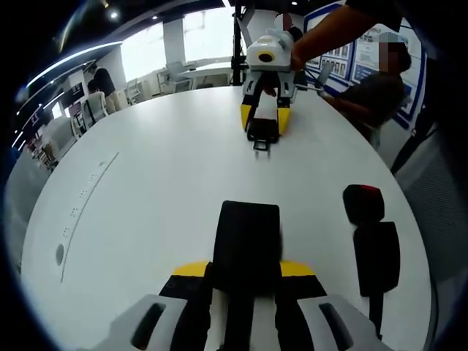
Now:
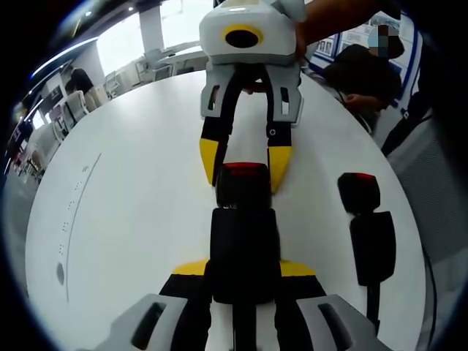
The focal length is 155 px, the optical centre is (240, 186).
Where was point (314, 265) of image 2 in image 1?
[316, 268]
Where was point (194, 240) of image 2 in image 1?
[199, 237]
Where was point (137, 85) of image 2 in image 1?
[157, 95]
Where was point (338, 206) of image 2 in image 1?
[343, 217]
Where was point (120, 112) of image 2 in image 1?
[138, 118]
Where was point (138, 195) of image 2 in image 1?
[150, 193]
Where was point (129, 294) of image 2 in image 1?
[126, 283]
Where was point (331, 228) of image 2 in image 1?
[334, 237]
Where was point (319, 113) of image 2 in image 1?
[328, 131]
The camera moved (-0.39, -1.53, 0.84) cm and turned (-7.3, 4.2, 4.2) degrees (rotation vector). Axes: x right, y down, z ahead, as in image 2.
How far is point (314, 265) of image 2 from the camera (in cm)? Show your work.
Match in image 1: (316, 268)
Lens distortion: too large to triangulate
Depth by eye ~ 11.8 cm
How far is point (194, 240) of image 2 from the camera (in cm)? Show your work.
Match in image 1: (199, 237)
Lens distortion: small
With the camera's turn undone = (199, 237) rotated by (7.3, -4.2, -4.2) degrees = (191, 220)
Shift in y = 220 - 240 = -20 px
Pixels from centre = 220 - 186 = 34 px
Depth = (focal length * move down - pixels from centre * move ahead) / shift = (155 * (-1.53) - 34 * 0.84) / (-20) = (-237.15 - 28.56) / (-20) = -265.71 / (-20) = 13.3 cm
